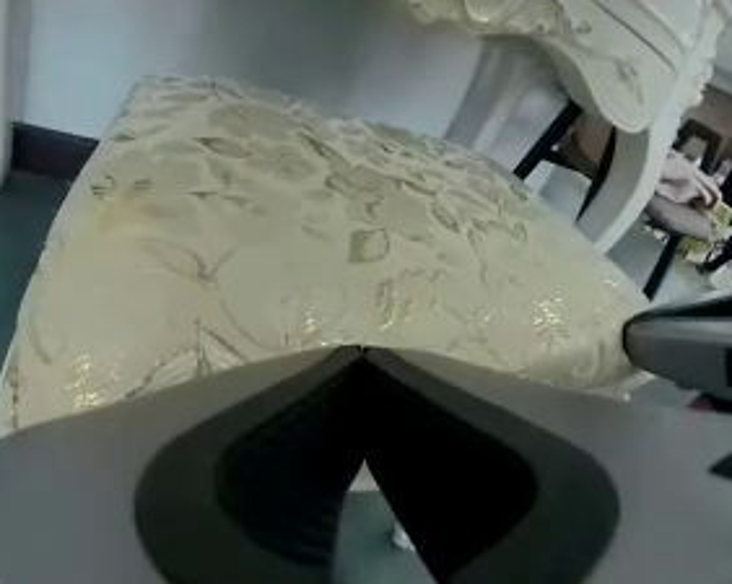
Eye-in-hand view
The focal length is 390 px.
Based on this photo, what's the distance between the point at column 603, row 149 and the point at column 486, row 53? Answer in millimetres. Just the number.
Answer:
333
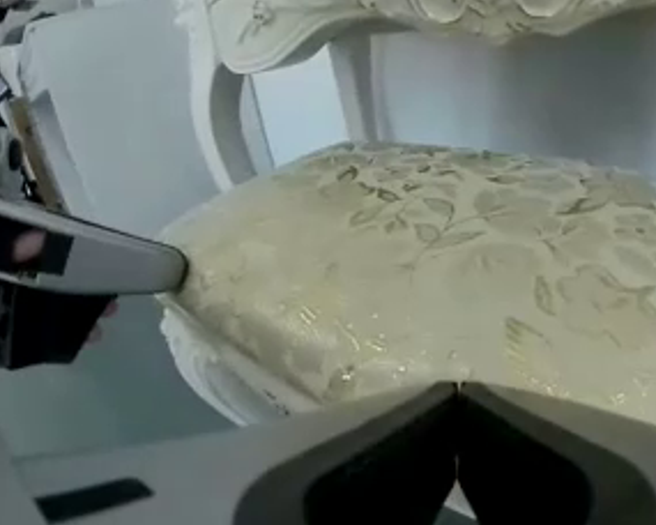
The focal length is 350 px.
Based on this photo, what's the distance between the point at column 176, row 422 and the point at column 208, row 178? Answer in millimetres. Just the number.
Answer:
712
